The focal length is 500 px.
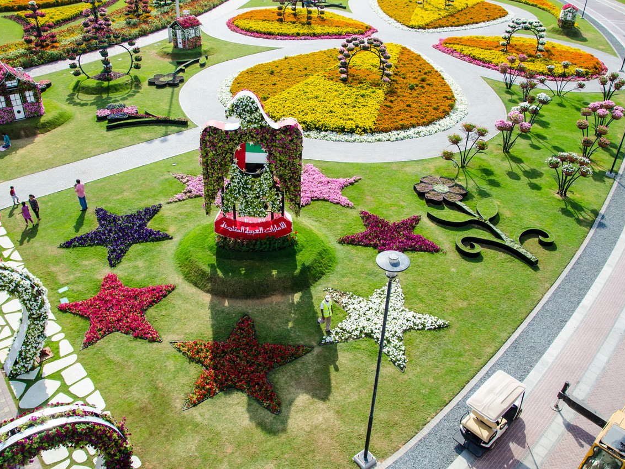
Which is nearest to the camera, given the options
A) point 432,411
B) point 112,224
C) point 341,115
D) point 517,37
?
point 432,411

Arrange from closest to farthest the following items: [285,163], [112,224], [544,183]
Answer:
[285,163], [112,224], [544,183]

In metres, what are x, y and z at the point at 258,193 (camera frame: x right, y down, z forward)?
(-2.16, -1.66, 20.27)

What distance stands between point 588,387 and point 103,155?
26904mm

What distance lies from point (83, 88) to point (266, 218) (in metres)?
23.8

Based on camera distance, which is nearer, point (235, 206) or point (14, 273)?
point (14, 273)

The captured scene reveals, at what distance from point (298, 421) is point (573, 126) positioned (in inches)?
1197

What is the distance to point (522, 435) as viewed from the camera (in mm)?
15537

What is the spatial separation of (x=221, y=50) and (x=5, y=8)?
28915 millimetres

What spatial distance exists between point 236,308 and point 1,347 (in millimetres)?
8238

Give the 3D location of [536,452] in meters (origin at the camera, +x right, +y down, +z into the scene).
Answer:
(6.71, 6.54, 15.05)

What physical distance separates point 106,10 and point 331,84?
34.5 metres

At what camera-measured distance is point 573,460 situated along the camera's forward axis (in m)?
14.9

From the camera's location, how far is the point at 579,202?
2721cm

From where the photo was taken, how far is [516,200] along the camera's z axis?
26764 millimetres

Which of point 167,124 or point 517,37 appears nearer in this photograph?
point 167,124

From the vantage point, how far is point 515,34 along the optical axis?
176ft

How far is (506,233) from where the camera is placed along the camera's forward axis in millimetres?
24220

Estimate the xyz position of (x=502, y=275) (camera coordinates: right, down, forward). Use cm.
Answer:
(826, 179, 2183)

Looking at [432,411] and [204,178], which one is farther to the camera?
[204,178]

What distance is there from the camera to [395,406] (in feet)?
52.9

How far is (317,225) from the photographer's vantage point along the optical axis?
78.5 feet

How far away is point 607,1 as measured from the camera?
71370 millimetres
